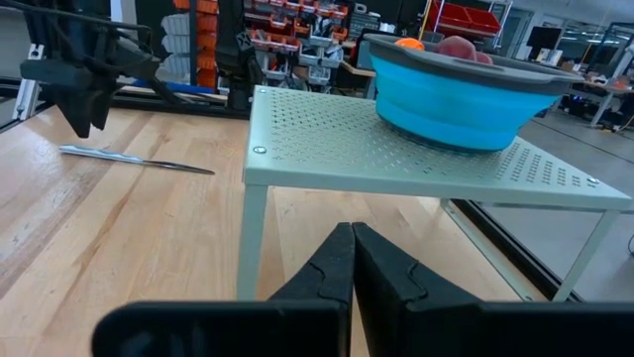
pixel [297, 62] camera range - 228.8cm
pixel [595, 338] camera range - 3.5cm
pixel [98, 288] camera range - 28.4cm
